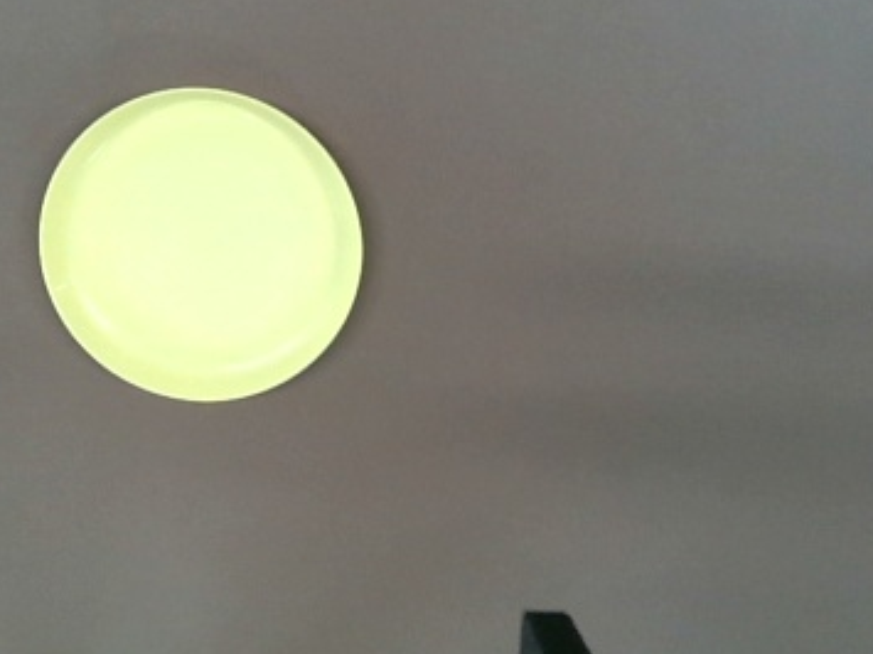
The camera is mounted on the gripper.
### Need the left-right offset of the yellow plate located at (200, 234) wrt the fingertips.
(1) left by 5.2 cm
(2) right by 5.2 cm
(1) left by 5.2 cm

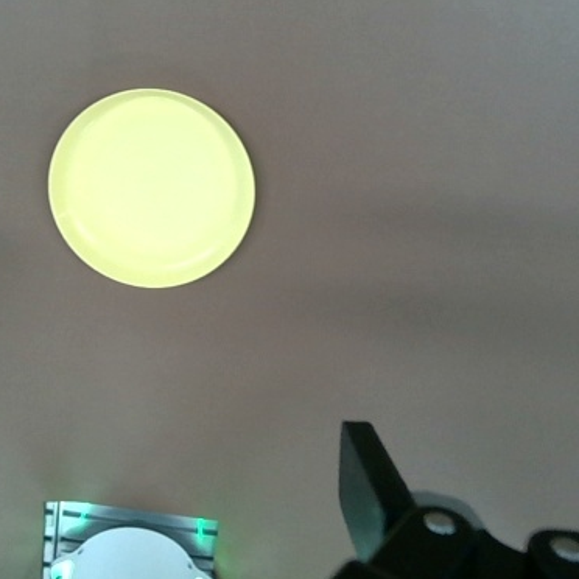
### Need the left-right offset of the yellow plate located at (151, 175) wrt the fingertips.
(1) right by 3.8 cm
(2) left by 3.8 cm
(2) left by 3.8 cm

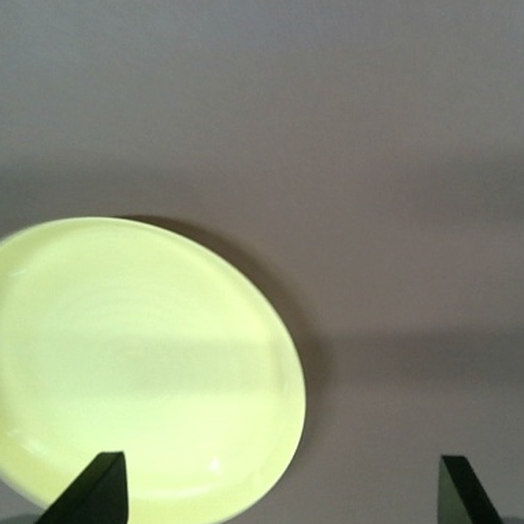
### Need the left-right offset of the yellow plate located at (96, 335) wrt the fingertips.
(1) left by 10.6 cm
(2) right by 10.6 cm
(1) left by 10.6 cm

